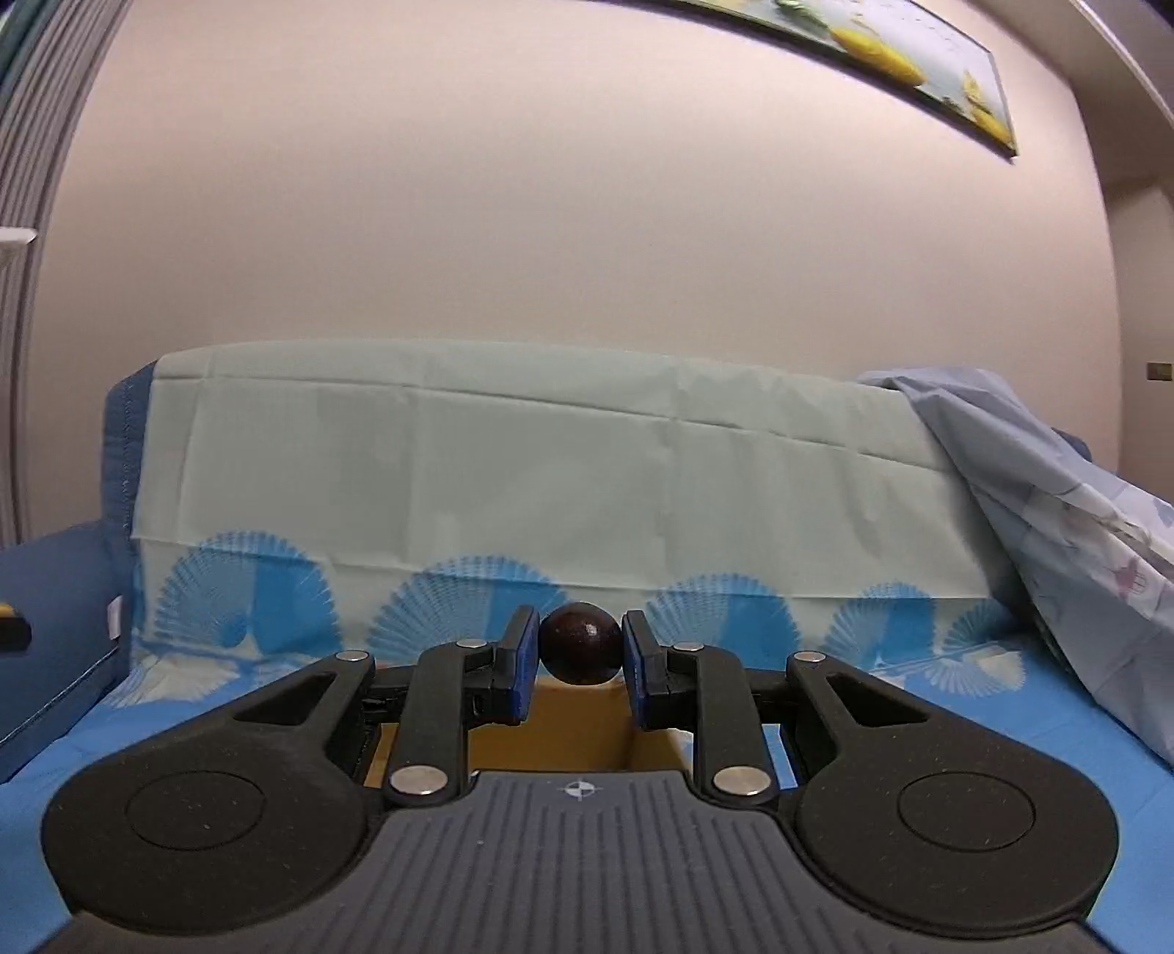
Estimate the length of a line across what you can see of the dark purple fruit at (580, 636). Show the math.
True size: about 2.1 cm
Edges: (580, 602), (580, 684)
Size in pixels = 684 - 602 = 82 px
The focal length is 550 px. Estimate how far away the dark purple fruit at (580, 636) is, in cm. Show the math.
Distance from the camera = focal length * true size / size in pixels = 550 * 2.1 / 82 = 14.1 cm
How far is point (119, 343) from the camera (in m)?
0.687
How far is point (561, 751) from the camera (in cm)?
44.7
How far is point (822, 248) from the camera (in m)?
0.875
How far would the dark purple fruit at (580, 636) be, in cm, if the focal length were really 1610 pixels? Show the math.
Distance from the camera = focal length * true size / size in pixels = 1610 * 2.1 / 82 = 41.2 cm
